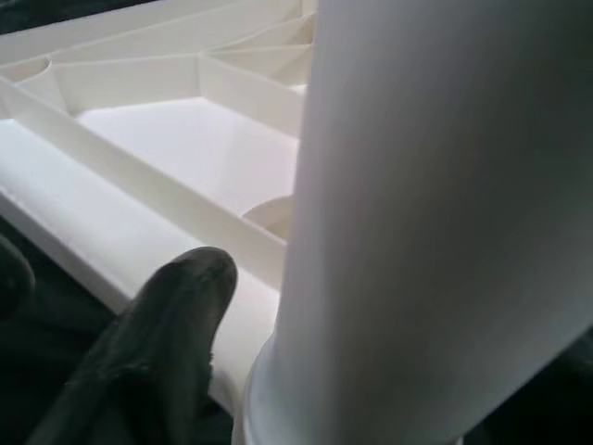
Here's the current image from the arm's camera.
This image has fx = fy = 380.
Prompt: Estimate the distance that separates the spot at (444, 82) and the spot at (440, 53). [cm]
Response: Approx. 0.4 cm

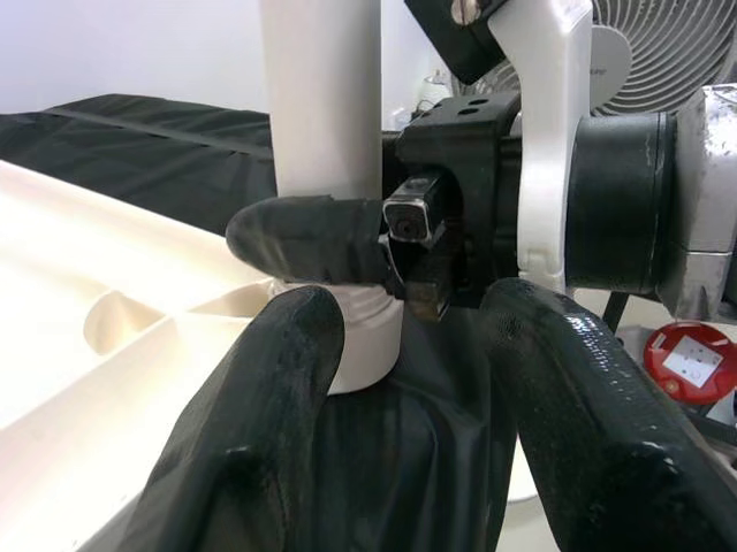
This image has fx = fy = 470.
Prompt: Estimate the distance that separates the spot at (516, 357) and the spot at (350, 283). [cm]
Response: Approx. 6.6 cm

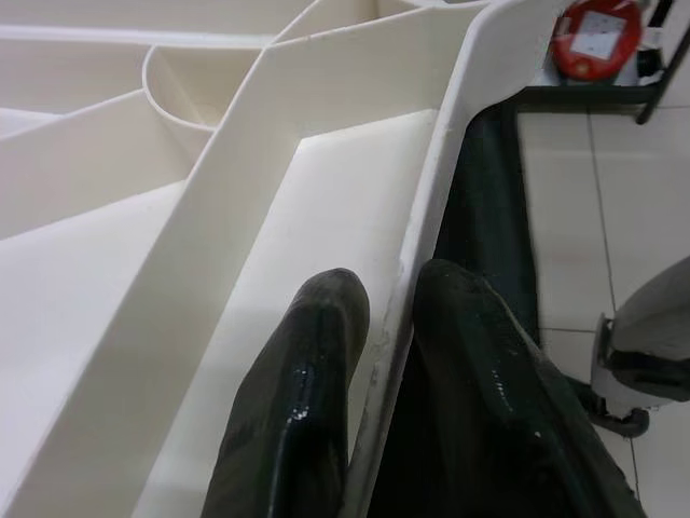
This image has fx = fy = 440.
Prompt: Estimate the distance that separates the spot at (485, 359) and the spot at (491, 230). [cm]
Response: Approx. 6.8 cm

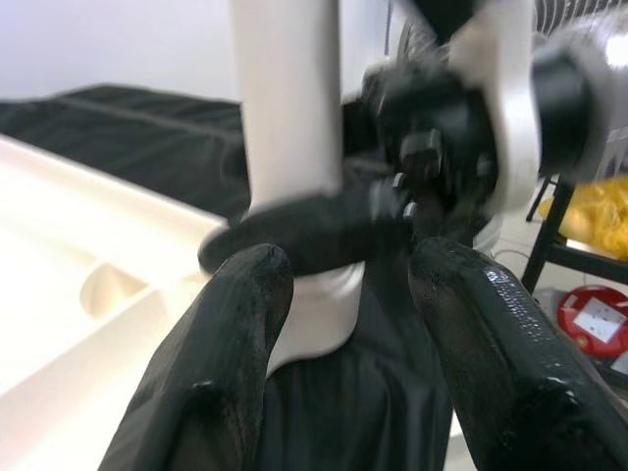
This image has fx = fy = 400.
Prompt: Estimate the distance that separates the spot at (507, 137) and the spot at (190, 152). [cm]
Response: Approx. 36.4 cm

